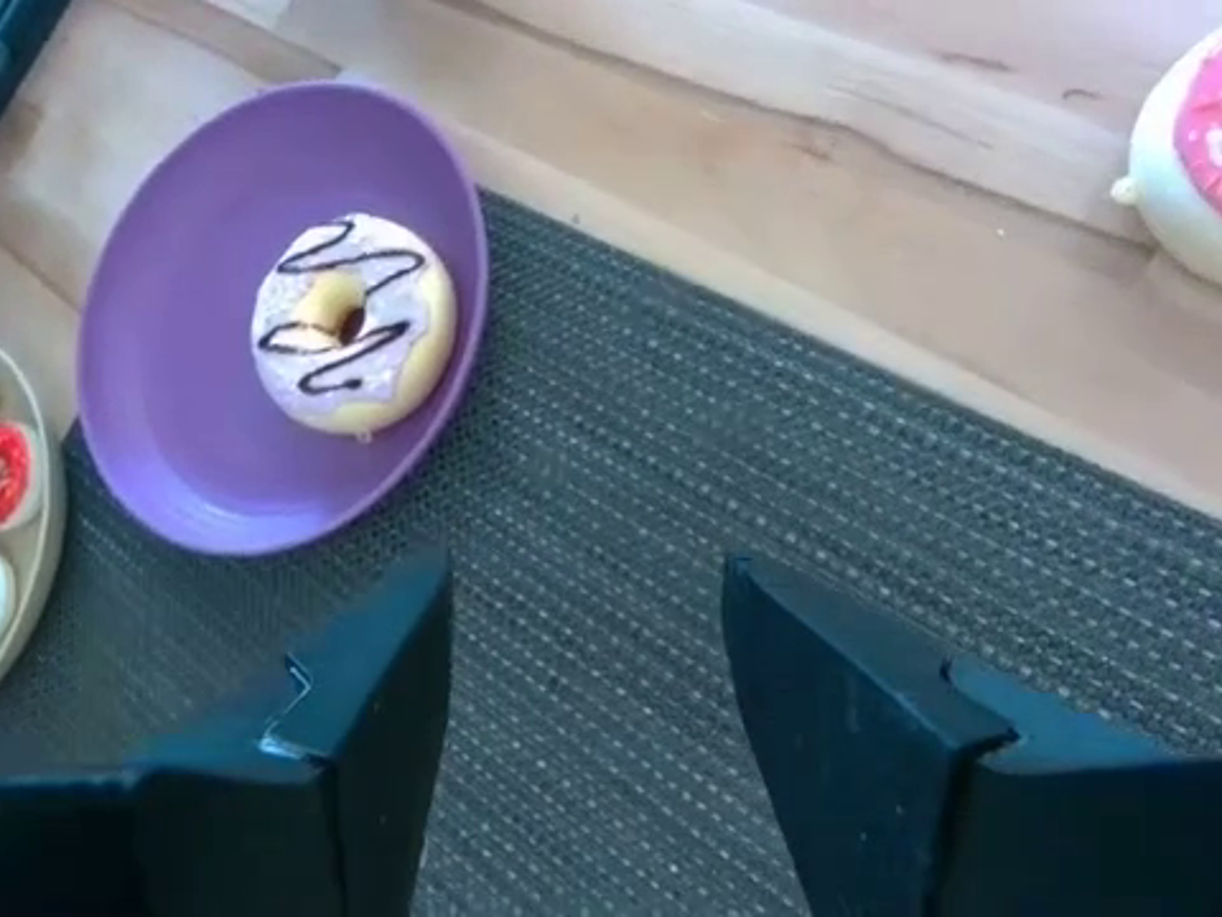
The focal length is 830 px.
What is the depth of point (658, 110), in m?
0.313
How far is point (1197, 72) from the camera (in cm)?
22.5
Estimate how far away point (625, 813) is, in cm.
26.7
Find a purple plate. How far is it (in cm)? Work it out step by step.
Position in the image: (199, 436)
Edges: (110, 492), (450, 151)
Size in the image = √((450 − 110)² + (492 − 151)²) = 482 px
Actual size ≈ 19.3 cm
Depth = focal length × actual size ÷ size in the image = 830 × 19.3 ÷ 482 = 33.2 cm
